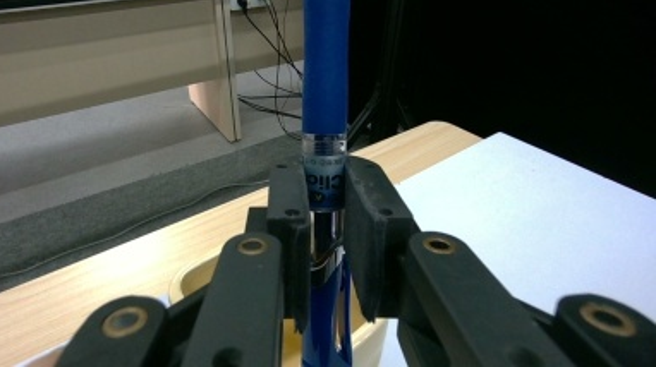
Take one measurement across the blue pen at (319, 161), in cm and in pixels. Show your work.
True size ≈ 1.1 cm
Endpoints: (303, 161), (344, 161)
Size in pixels = 344 − 303 = 41 px
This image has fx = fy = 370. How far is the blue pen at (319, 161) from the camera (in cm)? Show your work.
Depth = focal length × true size ÷ size in pixels = 370 × 1.1 ÷ 41 = 9.9 cm
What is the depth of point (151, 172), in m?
1.65
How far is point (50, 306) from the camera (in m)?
0.32
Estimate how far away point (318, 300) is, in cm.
9.6
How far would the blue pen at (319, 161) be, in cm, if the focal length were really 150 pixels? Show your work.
Depth = focal length × true size ÷ size in pixels = 150 × 1.1 ÷ 41 = 4.0 cm
